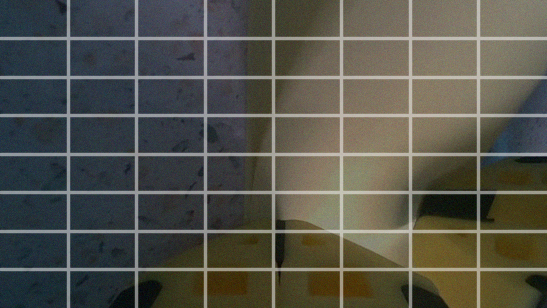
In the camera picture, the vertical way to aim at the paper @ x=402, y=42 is up.
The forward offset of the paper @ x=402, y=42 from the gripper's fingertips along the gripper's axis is 3 centimetres.
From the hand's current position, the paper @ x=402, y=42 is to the right.
